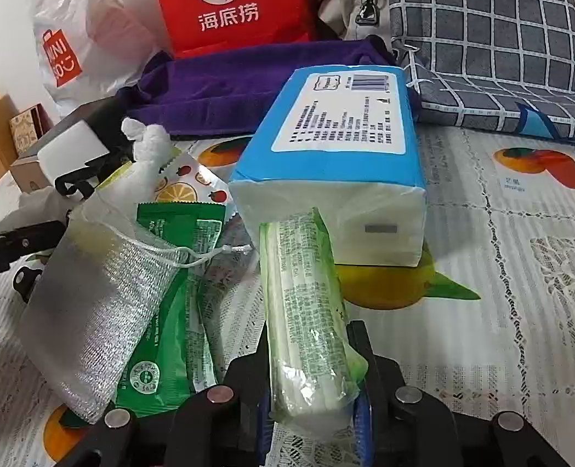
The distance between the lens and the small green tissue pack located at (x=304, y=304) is 9.9 cm.
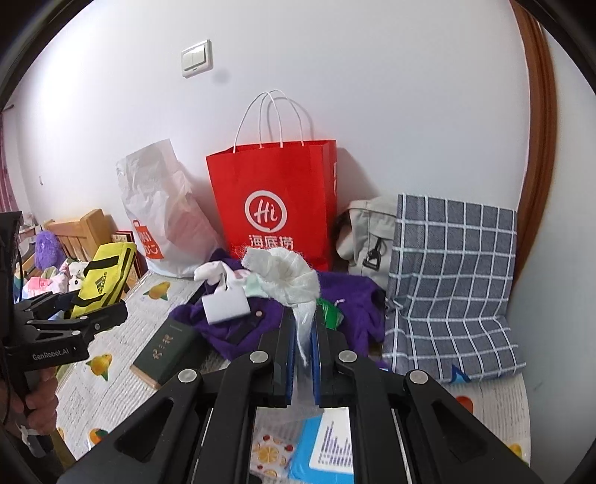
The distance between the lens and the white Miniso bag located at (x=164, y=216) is 39.3 cm.
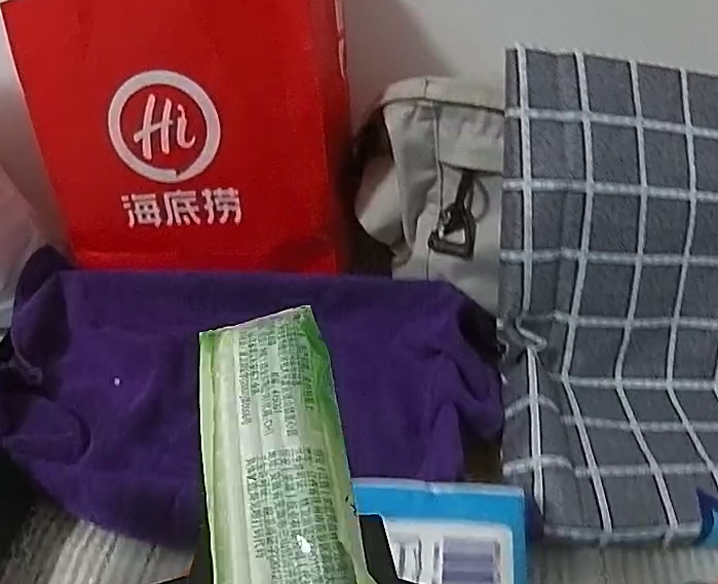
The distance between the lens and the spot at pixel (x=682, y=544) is 29.5 cm.
